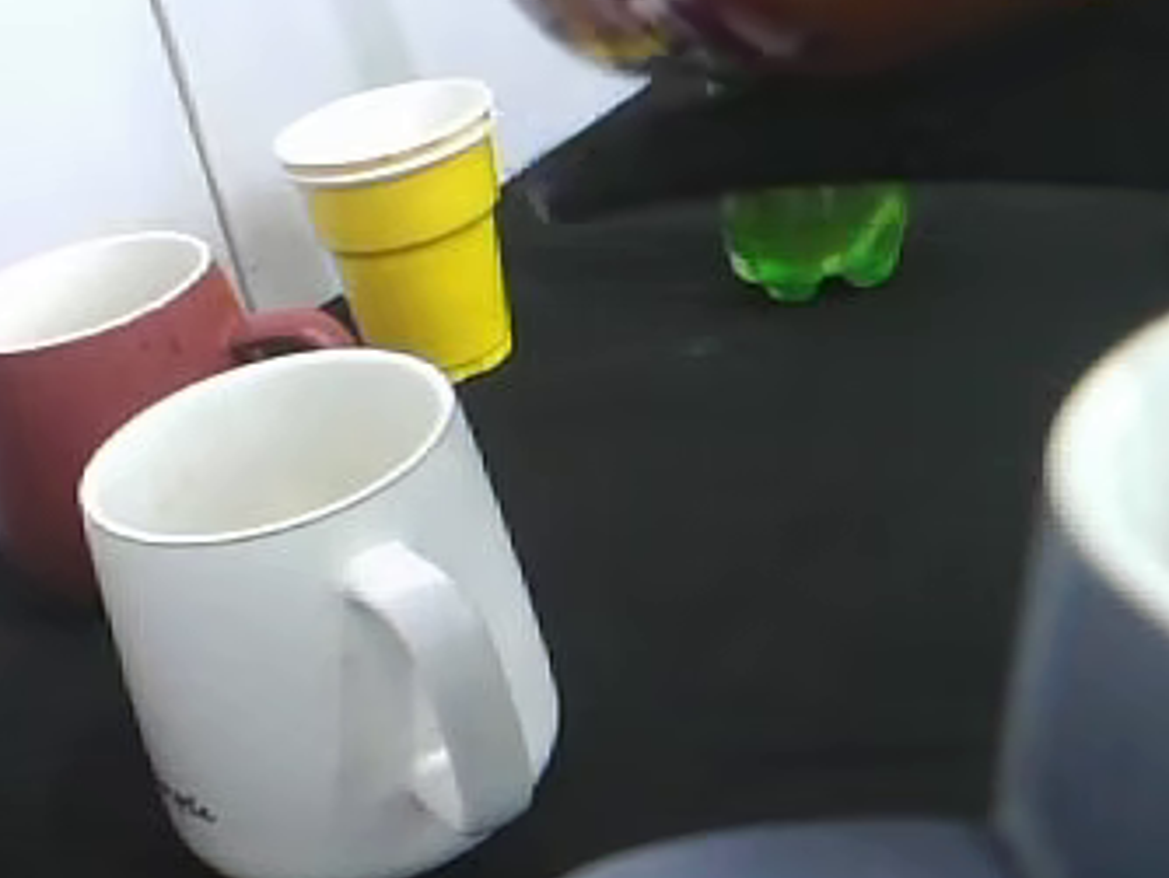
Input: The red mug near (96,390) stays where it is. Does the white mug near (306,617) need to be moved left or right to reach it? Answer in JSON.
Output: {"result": "left"}
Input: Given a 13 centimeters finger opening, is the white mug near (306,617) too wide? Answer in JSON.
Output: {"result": false}
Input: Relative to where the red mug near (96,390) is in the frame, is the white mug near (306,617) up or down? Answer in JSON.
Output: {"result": "down"}
